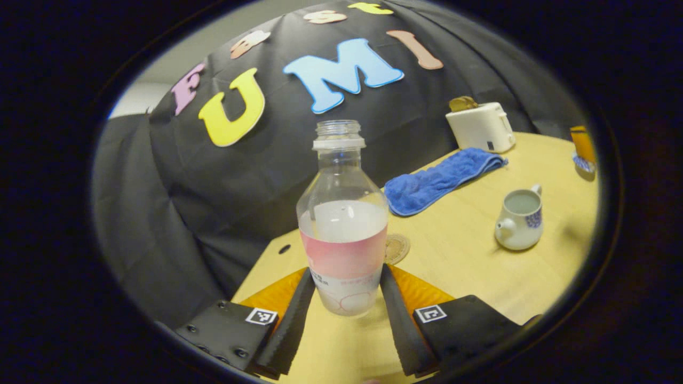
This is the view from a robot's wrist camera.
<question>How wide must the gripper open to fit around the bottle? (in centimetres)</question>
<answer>5.8 cm</answer>
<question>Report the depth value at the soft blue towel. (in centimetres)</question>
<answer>43.6 cm</answer>
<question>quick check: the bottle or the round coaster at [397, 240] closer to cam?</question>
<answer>the bottle</answer>
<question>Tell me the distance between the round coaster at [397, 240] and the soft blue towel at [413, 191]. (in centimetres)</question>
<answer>18.1 cm</answer>
